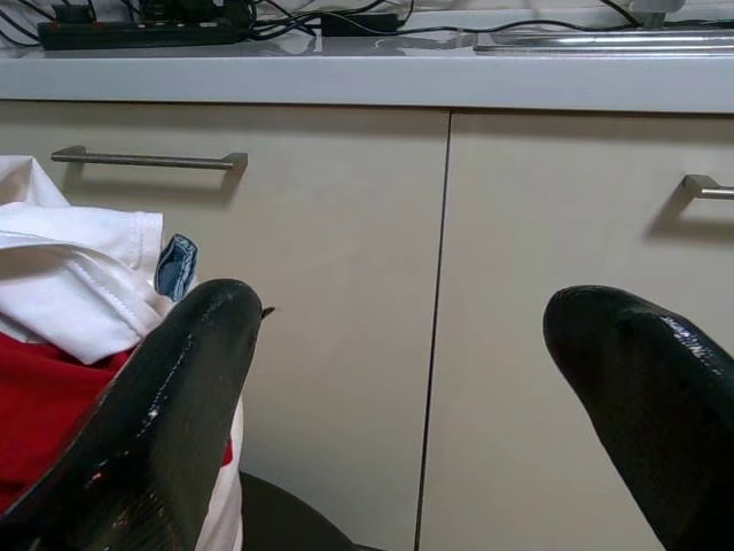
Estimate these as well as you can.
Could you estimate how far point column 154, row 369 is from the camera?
roughly 6.5 cm

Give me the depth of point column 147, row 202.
roughly 47.9 cm

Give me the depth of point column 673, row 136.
roughly 33.7 cm

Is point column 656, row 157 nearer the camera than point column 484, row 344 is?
yep

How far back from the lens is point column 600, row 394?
roughly 8.5 cm

